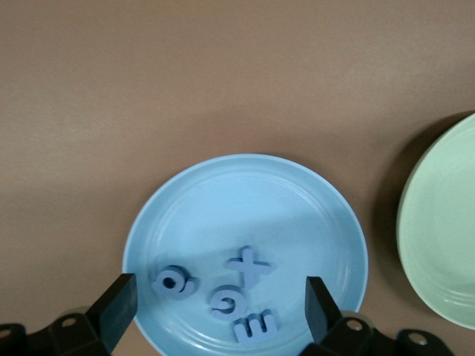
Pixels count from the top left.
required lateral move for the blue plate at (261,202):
right
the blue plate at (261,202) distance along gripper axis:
8.3 cm
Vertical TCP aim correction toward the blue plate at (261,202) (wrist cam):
up
